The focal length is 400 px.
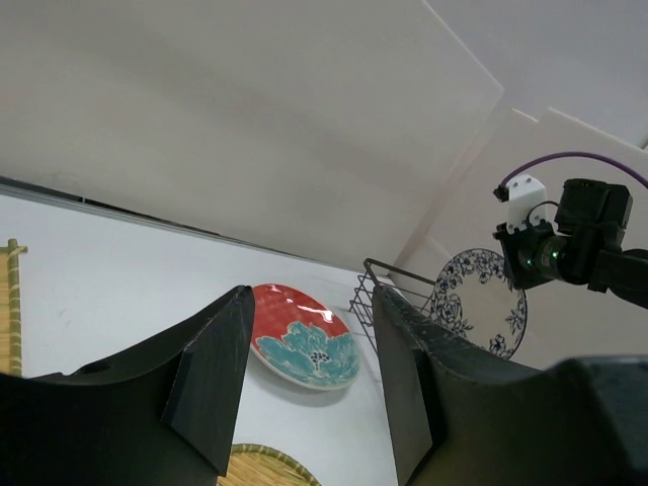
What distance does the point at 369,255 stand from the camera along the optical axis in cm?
103.2

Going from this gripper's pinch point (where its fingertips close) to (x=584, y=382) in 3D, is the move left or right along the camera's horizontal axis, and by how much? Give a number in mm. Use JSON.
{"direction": "right", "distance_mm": 28}

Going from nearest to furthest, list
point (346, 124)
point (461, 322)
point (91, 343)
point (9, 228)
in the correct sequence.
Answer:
point (91, 343) < point (9, 228) < point (461, 322) < point (346, 124)

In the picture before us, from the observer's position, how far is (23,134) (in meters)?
0.552

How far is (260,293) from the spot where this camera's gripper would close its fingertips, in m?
0.501

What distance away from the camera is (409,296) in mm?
1052

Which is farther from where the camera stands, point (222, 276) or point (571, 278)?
point (222, 276)

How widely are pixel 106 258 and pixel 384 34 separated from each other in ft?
1.922

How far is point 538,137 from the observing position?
0.846 m

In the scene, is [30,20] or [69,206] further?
[69,206]

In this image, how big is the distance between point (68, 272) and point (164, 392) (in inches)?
20.22

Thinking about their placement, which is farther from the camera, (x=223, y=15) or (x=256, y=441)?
(x=223, y=15)

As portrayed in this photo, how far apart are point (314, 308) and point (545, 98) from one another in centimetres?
78.8

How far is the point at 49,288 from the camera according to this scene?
0.457 meters

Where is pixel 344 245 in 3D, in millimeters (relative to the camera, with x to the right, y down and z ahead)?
(44, -8, 972)

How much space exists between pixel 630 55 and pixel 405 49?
0.700m

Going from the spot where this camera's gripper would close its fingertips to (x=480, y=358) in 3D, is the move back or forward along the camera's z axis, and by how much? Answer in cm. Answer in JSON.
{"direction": "back", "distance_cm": 7.2}

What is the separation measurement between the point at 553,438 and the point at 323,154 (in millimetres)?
779

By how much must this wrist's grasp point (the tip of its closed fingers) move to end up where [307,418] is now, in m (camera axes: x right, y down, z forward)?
(-0.019, 0.200, 0.353)

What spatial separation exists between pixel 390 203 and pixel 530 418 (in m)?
0.930

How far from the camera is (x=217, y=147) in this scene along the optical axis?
0.685m

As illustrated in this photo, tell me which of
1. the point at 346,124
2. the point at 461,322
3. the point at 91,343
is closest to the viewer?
the point at 91,343

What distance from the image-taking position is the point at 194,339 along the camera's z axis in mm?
91

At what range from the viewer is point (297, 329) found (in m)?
0.628

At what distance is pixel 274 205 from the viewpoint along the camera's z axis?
2.655 ft

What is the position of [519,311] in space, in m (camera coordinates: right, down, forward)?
(0.302, 0.098, 0.617)

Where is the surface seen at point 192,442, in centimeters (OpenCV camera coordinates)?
(-2.9, 4.1, 8.4)
